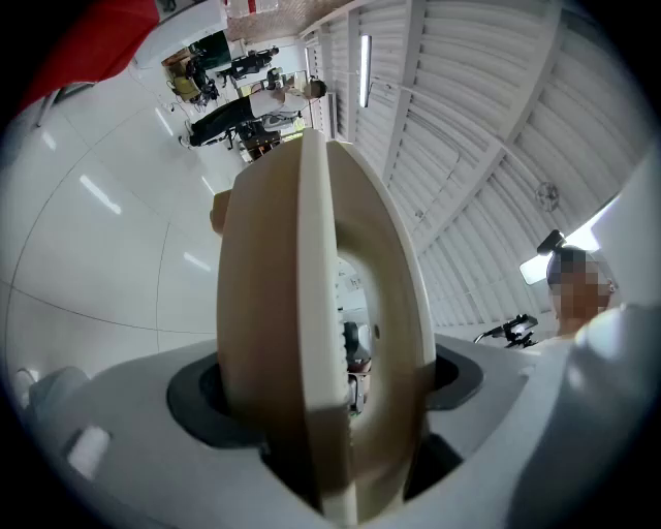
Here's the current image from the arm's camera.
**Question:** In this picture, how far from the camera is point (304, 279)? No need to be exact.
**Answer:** Depth: 5 cm.

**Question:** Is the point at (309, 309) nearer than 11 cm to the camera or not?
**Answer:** Yes.

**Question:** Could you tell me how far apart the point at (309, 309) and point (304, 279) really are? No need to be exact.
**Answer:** Estimated: 1 cm.

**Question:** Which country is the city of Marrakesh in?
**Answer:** Morocco

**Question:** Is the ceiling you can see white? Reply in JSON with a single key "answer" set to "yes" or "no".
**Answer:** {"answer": "yes"}

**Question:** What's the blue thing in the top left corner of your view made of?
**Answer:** It's red, not blue; material unclear.

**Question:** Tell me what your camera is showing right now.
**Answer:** A rotated fisheye view shows large cream-coloured gripper jaws in front, with a glossy pale floor, a white ribbed ceiling, and people and equipment in the background of a big indoor space.

